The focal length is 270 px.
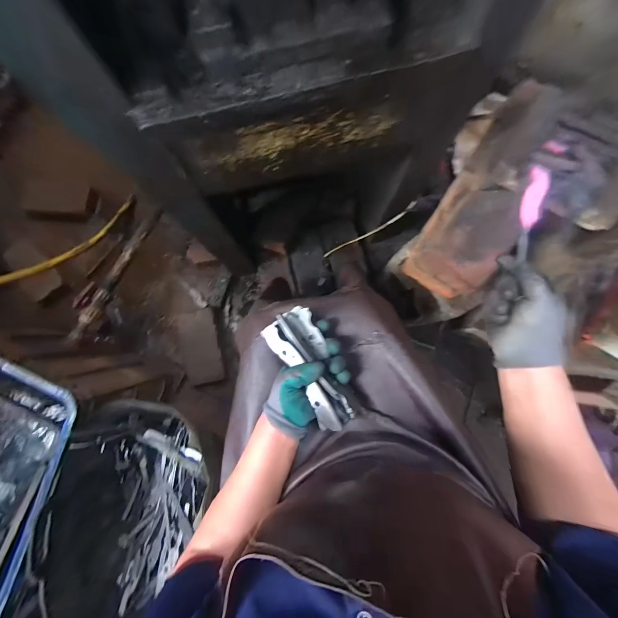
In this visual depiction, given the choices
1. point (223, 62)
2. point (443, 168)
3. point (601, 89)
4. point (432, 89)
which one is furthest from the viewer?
point (601, 89)

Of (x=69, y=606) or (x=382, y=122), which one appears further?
(x=69, y=606)

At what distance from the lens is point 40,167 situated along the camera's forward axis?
40.27 inches

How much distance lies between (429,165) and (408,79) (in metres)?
0.22

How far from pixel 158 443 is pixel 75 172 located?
47.12 inches

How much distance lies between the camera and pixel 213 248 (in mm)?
694

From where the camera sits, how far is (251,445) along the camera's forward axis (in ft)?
1.25

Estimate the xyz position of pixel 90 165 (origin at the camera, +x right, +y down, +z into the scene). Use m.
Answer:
(-0.948, -0.624, 1.168)

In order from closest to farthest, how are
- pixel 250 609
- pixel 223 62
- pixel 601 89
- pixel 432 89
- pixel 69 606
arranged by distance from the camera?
pixel 250 609 < pixel 223 62 < pixel 69 606 < pixel 432 89 < pixel 601 89

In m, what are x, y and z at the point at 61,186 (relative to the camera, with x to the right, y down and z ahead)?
(-0.996, -0.492, 1.082)

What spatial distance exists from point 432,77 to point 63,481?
123.3 cm

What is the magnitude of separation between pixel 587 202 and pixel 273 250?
70.1cm

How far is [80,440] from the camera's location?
54.3 cm

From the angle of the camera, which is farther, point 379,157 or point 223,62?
point 379,157

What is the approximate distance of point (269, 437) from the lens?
0.38 m

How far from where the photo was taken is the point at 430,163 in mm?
780

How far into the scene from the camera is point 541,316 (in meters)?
0.30

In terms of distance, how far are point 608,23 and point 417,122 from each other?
0.67 metres

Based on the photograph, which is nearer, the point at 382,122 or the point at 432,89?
the point at 382,122

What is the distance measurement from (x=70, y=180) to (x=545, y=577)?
162.8cm

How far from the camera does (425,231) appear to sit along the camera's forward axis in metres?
0.54

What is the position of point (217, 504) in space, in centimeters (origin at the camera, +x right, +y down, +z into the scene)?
(-12.0, 25.8, 35.4)

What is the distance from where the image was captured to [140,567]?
61.0 centimetres
